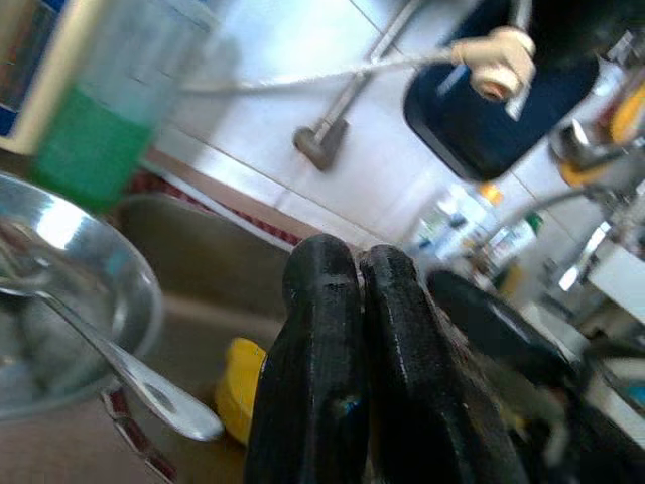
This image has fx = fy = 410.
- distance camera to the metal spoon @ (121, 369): 183 mm
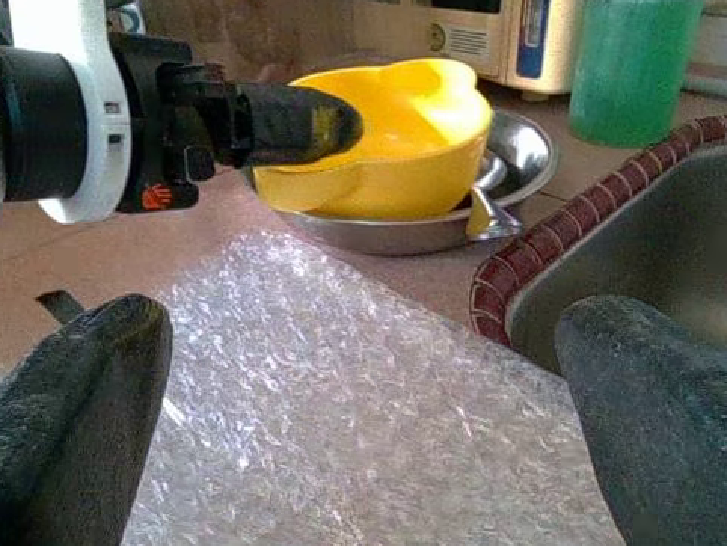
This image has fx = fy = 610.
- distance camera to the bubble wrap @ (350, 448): 171 mm
